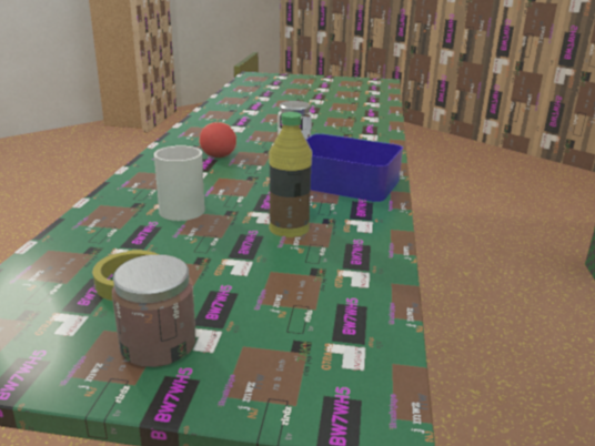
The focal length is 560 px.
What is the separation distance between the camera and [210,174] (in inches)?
45.07

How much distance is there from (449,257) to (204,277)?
5.628ft

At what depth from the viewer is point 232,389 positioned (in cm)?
58.7

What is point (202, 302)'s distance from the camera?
730 mm

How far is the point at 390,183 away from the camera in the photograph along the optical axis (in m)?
1.061

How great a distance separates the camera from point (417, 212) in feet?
8.942

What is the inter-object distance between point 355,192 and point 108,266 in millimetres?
472

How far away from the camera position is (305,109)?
1164mm

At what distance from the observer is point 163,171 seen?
0.914 meters

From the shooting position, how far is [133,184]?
1.087m

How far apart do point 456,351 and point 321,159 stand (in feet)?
3.316

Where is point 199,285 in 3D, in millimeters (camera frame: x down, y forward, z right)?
(85, 766, -134)

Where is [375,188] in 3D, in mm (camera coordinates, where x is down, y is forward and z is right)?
(-64, 1026, 143)

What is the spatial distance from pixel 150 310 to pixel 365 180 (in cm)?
55.4

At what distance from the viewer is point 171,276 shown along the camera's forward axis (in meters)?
0.598

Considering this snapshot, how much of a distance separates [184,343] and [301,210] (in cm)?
33.6

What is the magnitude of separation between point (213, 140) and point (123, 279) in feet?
2.113

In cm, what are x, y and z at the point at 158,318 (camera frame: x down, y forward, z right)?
(9.9, 58.4, -14.5)
